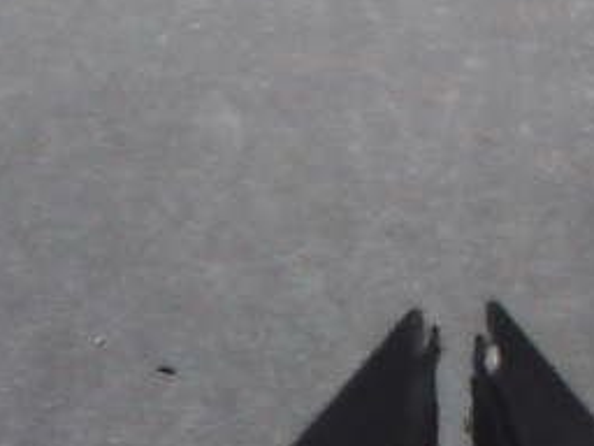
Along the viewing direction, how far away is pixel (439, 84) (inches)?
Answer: 14.6 in
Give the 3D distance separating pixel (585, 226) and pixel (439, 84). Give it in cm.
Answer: 8.3 cm
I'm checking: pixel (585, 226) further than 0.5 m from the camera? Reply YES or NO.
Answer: NO
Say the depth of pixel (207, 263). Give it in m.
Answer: 0.296 m
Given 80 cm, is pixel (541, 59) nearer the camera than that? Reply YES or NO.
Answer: YES
